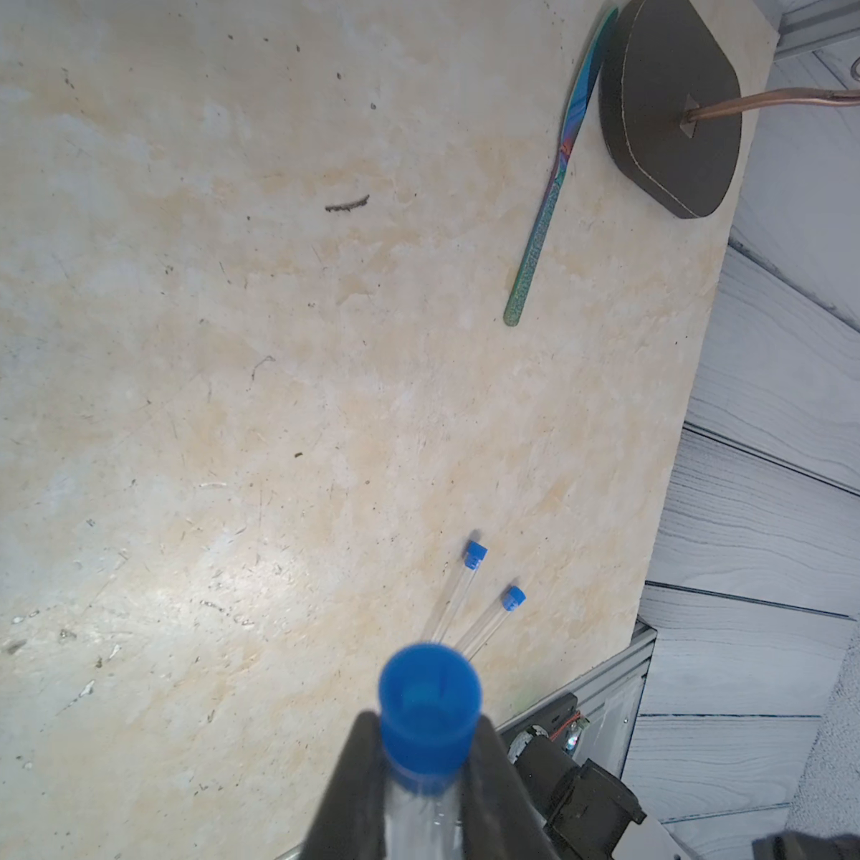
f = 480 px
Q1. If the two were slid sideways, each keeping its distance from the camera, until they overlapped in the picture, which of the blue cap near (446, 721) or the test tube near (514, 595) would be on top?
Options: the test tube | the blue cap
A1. the blue cap

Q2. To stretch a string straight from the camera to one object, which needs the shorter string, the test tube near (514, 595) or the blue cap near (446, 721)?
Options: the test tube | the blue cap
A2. the blue cap

